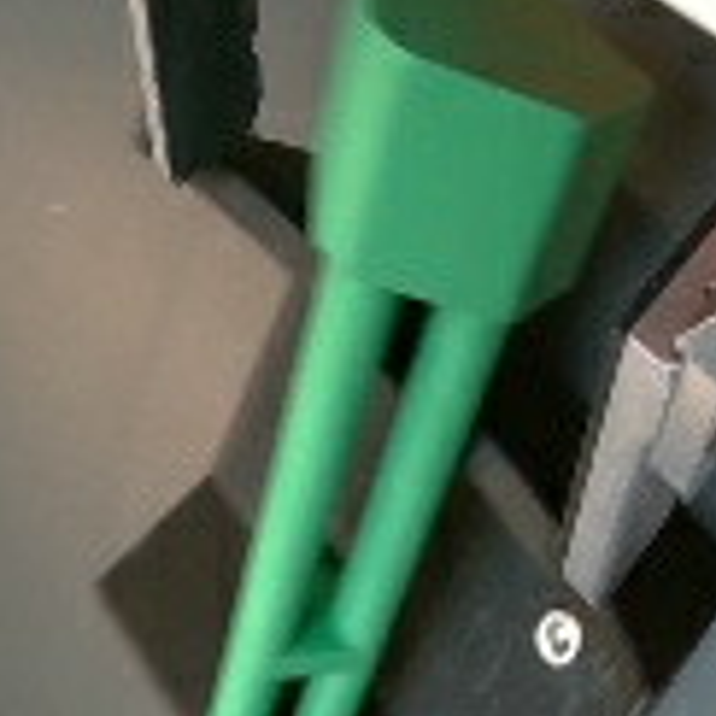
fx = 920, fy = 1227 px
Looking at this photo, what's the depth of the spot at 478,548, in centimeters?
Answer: 21.6 centimeters
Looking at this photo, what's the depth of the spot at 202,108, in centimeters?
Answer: 15.6 centimeters
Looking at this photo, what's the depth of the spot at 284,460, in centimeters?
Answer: 15.1 centimeters
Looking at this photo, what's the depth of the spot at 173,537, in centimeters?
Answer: 24.9 centimeters
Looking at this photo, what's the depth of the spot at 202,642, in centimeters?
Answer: 23.5 centimeters
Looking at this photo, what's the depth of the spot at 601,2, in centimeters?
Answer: 20.7 centimeters
